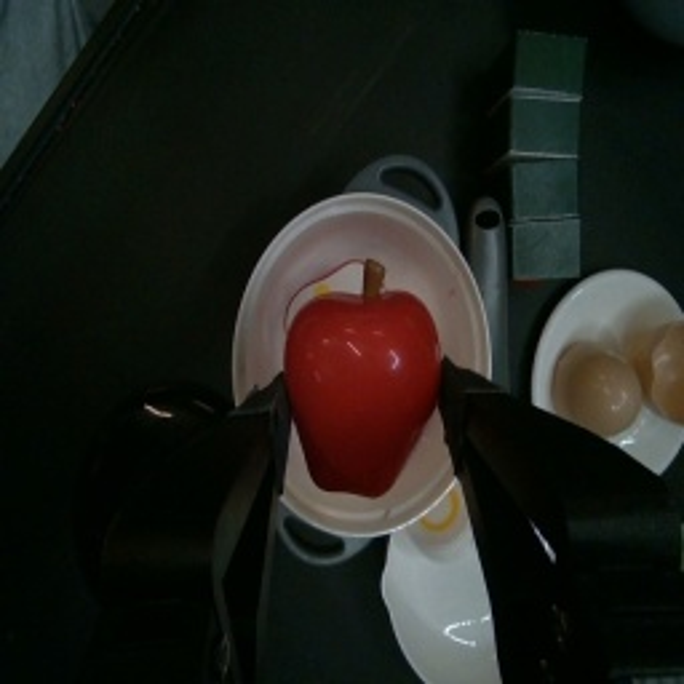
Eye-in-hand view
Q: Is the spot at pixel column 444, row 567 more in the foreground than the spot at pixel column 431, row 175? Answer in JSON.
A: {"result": false}
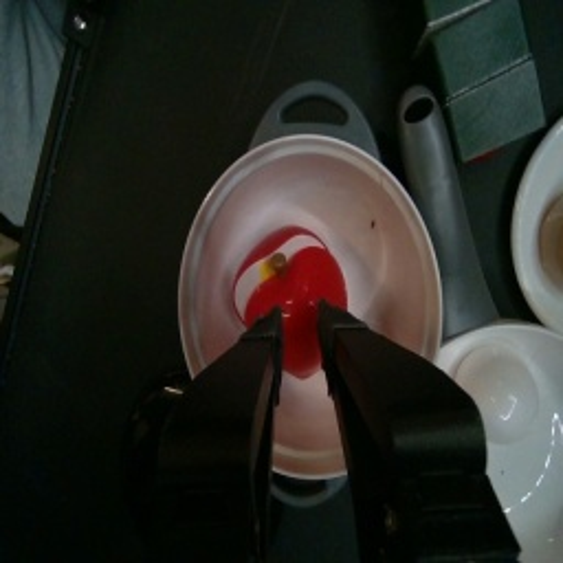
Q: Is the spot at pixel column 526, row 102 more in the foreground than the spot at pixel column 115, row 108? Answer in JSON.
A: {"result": true}
